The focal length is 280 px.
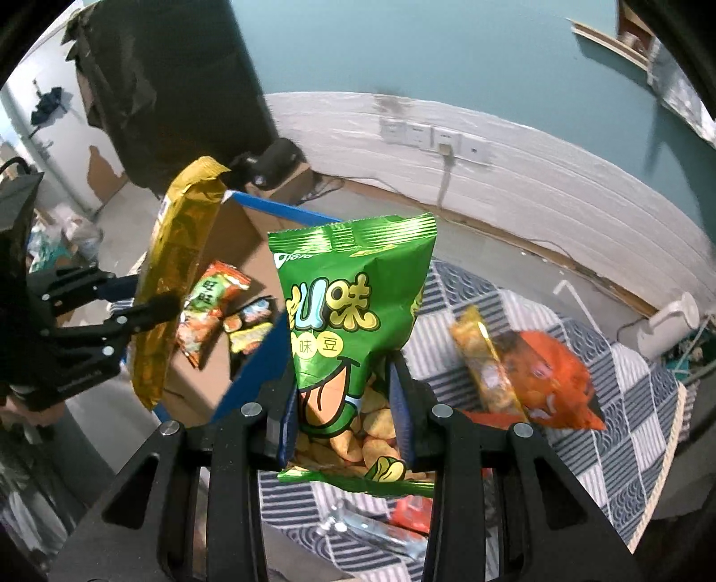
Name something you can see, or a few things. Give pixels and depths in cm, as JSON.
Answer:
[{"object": "green snack bag", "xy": [354, 314], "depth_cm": 10.0}]

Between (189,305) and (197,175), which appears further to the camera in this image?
(189,305)

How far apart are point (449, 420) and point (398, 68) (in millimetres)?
797

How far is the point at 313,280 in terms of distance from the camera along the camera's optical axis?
0.10 meters

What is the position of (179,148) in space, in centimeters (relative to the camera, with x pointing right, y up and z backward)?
(-56.3, 47.7, -72.1)

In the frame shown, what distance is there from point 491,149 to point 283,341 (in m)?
0.71

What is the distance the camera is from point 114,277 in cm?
15.7

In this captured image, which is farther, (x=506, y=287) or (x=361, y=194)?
(x=361, y=194)

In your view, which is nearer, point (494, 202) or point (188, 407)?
point (188, 407)

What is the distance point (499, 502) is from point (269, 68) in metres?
1.13

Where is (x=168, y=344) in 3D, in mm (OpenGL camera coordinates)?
(-144, -44, -187)

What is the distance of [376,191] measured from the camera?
1.00m

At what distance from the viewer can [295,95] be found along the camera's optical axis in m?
0.80

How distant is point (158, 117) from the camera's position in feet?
1.94

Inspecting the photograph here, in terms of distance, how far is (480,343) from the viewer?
0.930 ft

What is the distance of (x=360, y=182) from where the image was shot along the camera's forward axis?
102.3 centimetres

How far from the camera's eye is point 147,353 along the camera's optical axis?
175 millimetres

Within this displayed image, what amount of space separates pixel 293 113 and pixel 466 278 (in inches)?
35.97
